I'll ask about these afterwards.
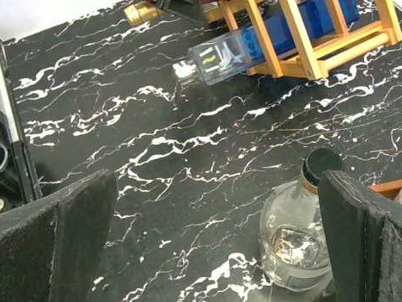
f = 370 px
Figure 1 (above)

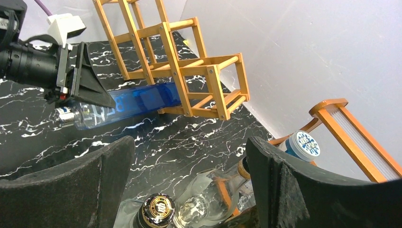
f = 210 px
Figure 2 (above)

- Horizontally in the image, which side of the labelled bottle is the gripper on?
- right
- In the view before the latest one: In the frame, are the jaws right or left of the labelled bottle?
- left
